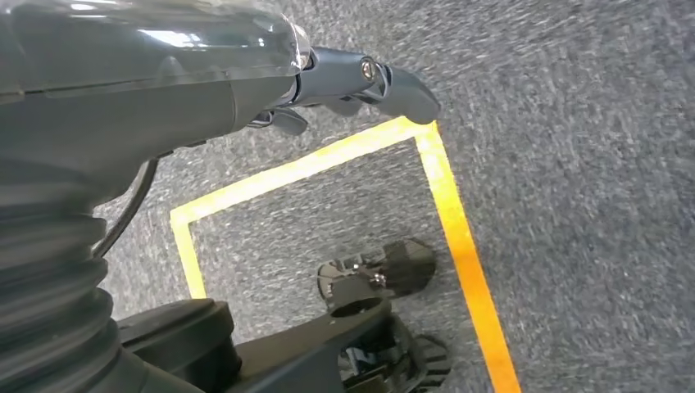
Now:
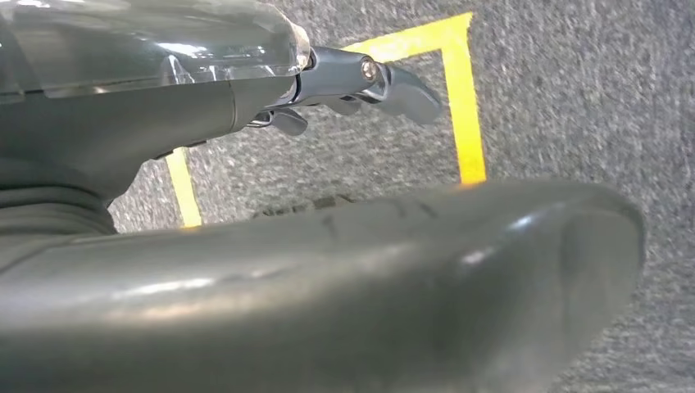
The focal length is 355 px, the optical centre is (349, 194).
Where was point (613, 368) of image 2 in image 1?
out of view
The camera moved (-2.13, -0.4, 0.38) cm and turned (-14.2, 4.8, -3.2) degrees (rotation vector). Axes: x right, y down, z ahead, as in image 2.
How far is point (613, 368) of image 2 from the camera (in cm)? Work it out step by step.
Same point in image 1: out of view, so can't triangulate
Depth ≈ 34.0 cm
